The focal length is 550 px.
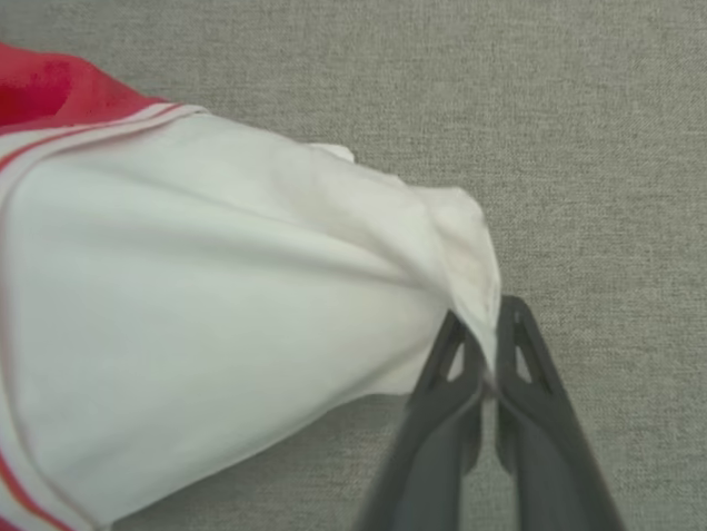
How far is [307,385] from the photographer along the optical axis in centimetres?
11.2

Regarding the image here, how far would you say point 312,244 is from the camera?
0.342 feet

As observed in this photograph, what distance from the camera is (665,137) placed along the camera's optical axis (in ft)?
0.545

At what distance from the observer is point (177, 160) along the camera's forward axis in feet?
0.407

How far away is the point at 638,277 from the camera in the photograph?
0.158m

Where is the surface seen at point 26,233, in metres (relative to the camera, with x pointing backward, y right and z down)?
(-0.121, -0.063, -0.006)

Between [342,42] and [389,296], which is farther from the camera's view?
[342,42]

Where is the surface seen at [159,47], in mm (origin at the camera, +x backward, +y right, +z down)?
(-215, -69, -80)

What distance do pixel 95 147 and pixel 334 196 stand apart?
0.182 ft

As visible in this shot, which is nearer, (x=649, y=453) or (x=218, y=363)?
(x=218, y=363)

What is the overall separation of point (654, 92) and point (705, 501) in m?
0.133

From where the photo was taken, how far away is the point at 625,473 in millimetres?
148

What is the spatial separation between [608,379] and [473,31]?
0.130 m

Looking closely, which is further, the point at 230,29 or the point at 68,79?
the point at 230,29

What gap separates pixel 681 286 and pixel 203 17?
19.6cm

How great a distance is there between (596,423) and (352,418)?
7.4 cm

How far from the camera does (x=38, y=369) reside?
0.399 ft

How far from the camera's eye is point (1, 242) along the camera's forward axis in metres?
0.122

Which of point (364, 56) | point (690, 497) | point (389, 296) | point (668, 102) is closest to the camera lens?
point (389, 296)

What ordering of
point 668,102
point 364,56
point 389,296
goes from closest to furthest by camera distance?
point 389,296
point 668,102
point 364,56

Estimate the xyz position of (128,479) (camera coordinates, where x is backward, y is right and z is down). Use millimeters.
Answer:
(-124, -45, 44)

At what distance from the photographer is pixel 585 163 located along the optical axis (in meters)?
0.170

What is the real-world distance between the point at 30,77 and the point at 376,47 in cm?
10.6
